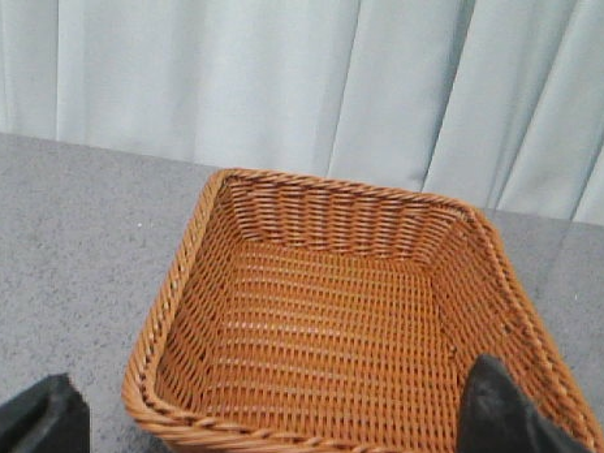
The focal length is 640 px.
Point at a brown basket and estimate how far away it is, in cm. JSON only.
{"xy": [346, 345], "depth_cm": 45.4}
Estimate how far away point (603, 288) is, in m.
0.622
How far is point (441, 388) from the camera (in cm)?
42.8
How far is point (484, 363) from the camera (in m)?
0.108
